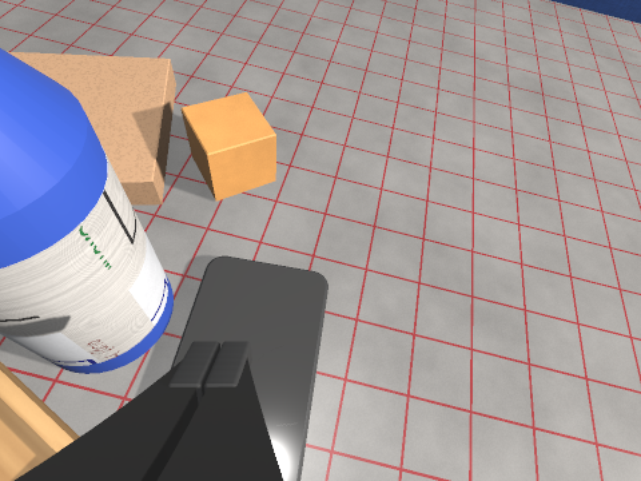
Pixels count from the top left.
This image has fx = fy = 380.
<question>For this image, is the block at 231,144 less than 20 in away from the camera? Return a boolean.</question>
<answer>True</answer>
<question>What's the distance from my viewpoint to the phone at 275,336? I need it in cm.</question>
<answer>Looks like 20.6 cm.</answer>
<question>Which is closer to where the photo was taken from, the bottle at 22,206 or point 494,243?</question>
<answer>The bottle at 22,206 is in front.</answer>
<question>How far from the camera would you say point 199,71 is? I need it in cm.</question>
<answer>The depth is 33.0 cm.</answer>
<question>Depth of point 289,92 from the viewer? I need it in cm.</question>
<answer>32.8 cm from the camera.</answer>
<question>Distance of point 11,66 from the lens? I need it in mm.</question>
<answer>I'd estimate 103 mm.</answer>
